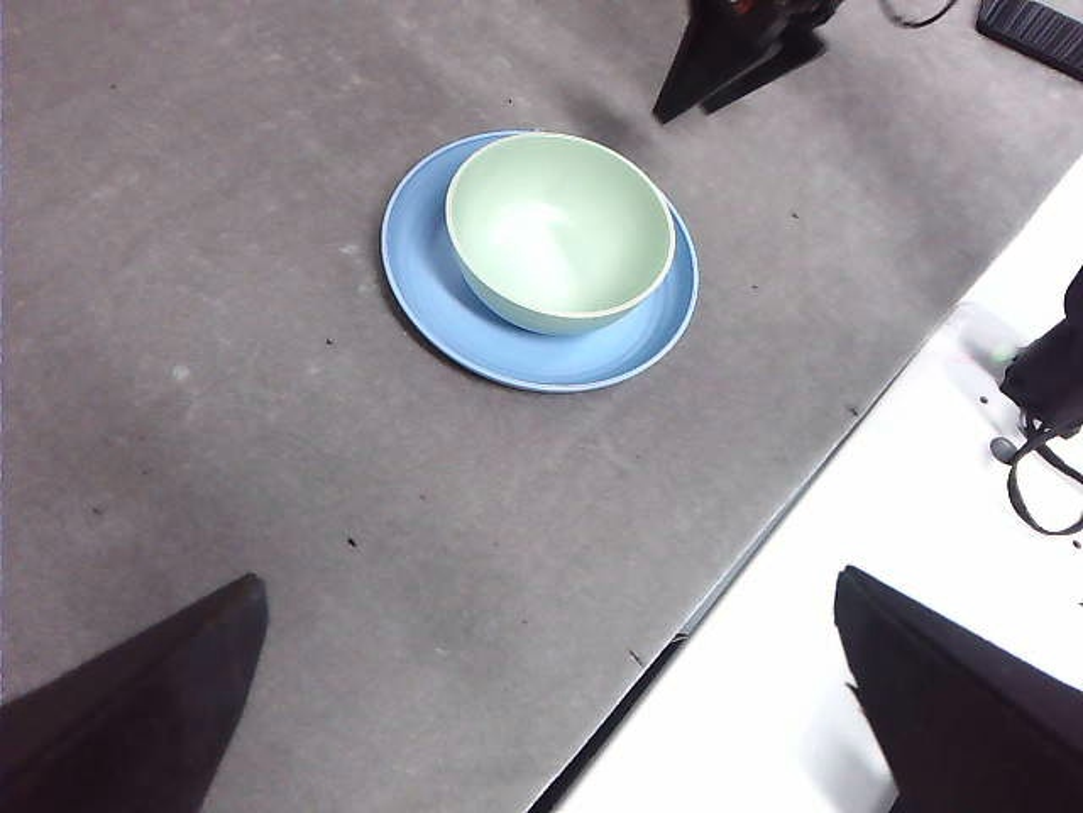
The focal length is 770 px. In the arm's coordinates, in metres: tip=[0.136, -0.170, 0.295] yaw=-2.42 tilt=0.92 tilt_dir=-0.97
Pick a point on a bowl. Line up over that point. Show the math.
Bowl: at (559, 229)
Spot straight below the gripper: (468, 782)
Offset right in the image ≈ 0.040 m
Offset up in the image ≈ 0.321 m
Image right, in the arm's axes = (cos(yaw), sin(yaw)) = (cos(-2.42), sin(-2.42)) = (-0.751, -0.661)
Image up, in the arm's axes = (-sin(yaw), cos(yaw)) = (0.661, -0.751)
Move = offset right × image right + offset up × image up = 0.040 × (-0.751, -0.661) + 0.321 × (0.661, -0.751) = (0.182, -0.268) m
Target = tip + move = (0.136, -0.170) + (0.182, -0.268) = (0.318, -0.438) m
Distance to move = √(0.182² + (-0.268)²) = 0.324 m
Lined up to begin with (within 0.02 m)? 0.324 ≥ 0.02, so no
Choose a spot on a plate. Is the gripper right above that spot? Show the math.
Plate: at (423, 254)
Spot straight below the gripper: (468, 782)
Offset right in the image ≈ -0.044 m
Offset up in the image ≈ 0.289 m
Image right, in the arm's axes = (cos(yaw), sin(yaw)) = (cos(-2.42), sin(-2.42)) = (-0.751, -0.661)
Image up, in the arm's axes = (-sin(yaw), cos(yaw)) = (0.661, -0.751)
Move = offset right × image right + offset up × image up = -0.044 × (-0.751, -0.661) + 0.289 × (0.661, -0.751) = (0.224, -0.188) m
Target = tip + move = (0.136, -0.170) + (0.224, -0.188) = (0.360, -0.358) m
Distance to move = √(0.224² + (-0.188)²) = 0.292 m
Lined up (within 0.02 m)? 0.292 ≥ 0.02, so no
